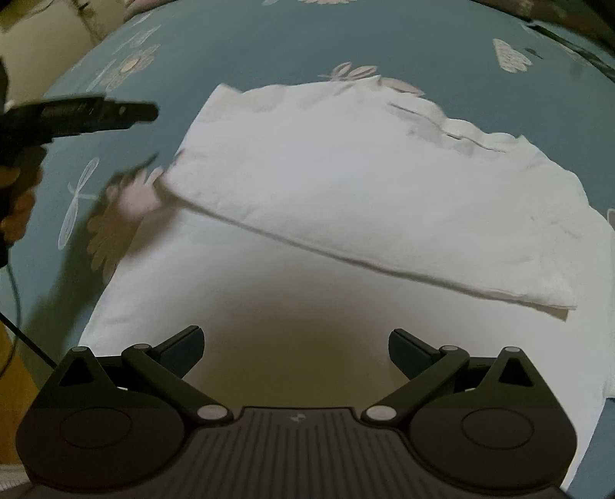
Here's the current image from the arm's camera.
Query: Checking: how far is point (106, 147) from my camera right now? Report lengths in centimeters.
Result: Its depth is about 32.9 cm.
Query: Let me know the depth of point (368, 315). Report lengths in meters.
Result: 0.195 m or so.
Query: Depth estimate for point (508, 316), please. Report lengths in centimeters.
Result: It's about 17.3 cm away.
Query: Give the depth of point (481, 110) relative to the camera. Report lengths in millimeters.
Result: Depth: 244 mm.
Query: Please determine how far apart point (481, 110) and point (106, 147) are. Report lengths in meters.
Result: About 0.500 m, straight-line.
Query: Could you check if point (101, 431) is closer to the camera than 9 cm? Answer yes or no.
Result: yes
